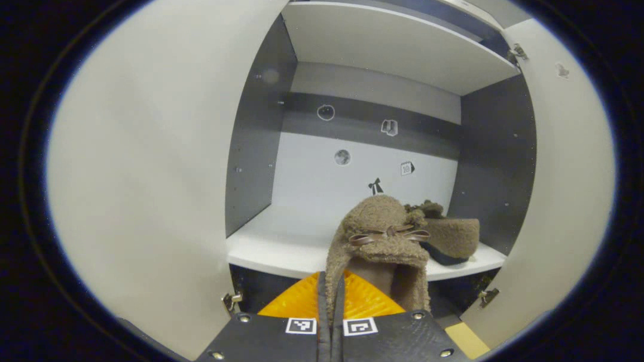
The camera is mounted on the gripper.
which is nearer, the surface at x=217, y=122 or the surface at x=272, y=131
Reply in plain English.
Measured from the camera, the closer of the surface at x=217, y=122 and the surface at x=272, y=131 is the surface at x=217, y=122.
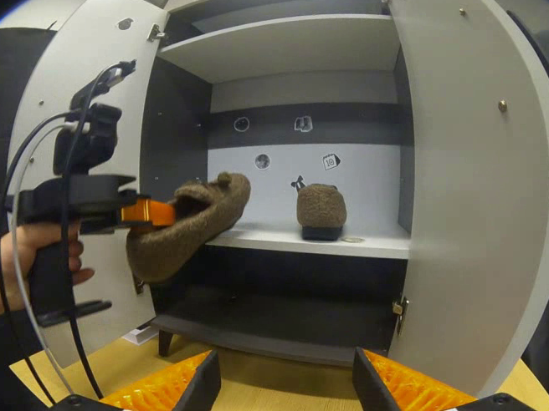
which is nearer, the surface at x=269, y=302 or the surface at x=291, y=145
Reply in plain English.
Measured from the camera, the closer of the surface at x=269, y=302 and the surface at x=291, y=145 is the surface at x=269, y=302.
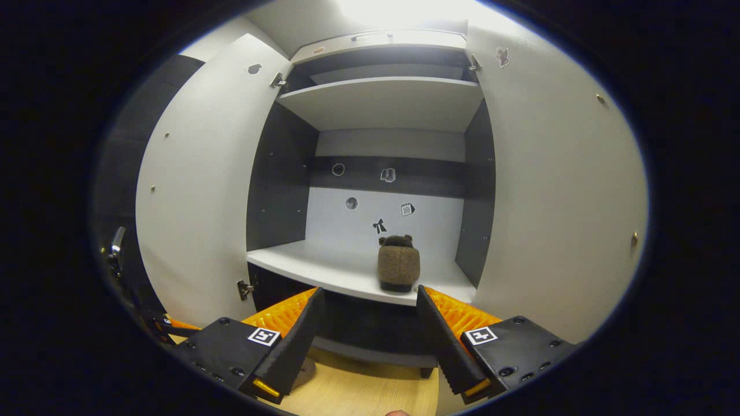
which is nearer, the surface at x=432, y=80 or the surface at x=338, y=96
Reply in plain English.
Measured from the camera, the closer of the surface at x=432, y=80 and the surface at x=338, y=96 is the surface at x=432, y=80.
